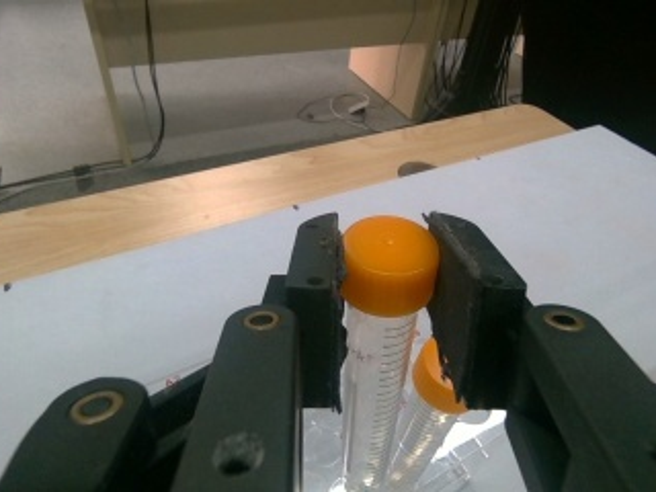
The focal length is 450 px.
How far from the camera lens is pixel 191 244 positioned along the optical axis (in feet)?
1.04

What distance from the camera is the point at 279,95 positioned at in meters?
1.98

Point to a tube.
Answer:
(376,396)

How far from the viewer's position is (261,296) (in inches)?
11.36

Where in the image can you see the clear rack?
[478,454]

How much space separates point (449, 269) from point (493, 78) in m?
1.51

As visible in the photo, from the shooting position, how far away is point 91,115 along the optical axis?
172.3 centimetres

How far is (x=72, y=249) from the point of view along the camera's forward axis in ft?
1.08

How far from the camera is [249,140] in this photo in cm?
167.0

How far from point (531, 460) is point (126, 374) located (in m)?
0.23

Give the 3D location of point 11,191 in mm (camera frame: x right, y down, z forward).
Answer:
(-968, -166, 1365)

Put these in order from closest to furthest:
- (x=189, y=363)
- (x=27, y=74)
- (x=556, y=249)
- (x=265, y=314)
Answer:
(x=265, y=314), (x=189, y=363), (x=556, y=249), (x=27, y=74)

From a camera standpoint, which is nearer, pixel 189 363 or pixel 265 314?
pixel 265 314

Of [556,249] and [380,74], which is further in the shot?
[380,74]

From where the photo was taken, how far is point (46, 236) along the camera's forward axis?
0.34m

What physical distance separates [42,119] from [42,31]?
983mm

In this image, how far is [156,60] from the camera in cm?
131.5

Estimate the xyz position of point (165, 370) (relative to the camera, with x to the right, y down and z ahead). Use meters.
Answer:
(-0.090, 0.068, 0.246)

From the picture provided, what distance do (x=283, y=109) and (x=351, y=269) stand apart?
1.89 m
